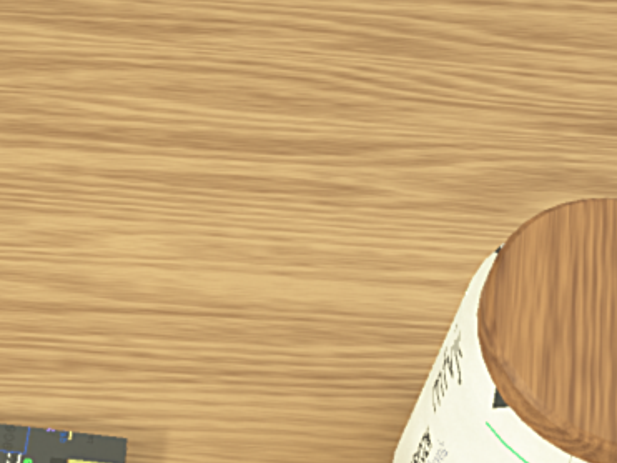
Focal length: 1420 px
> Guess how far the jar seen at [581, 402] is from the lens.
About 0.40 m.
> Is point [333, 67] more remote from the camera than point [602, 405]? Reply YES or NO.
YES.
> How far does point [446, 287] sit from the jar seen at [581, 402]?
About 0.19 m.
> At what distance from the camera does point [504, 365] appear?
About 0.40 m.
> what depth is point [539, 325] at
About 0.41 m.
> From this vantage point, how far off is point [446, 287]?
About 0.58 m.
> how far away is point [70, 25] from the camera in this shot
About 0.62 m.
> Tell me how far into the scene point [218, 287] sits, measured from the camera.
About 0.57 m.
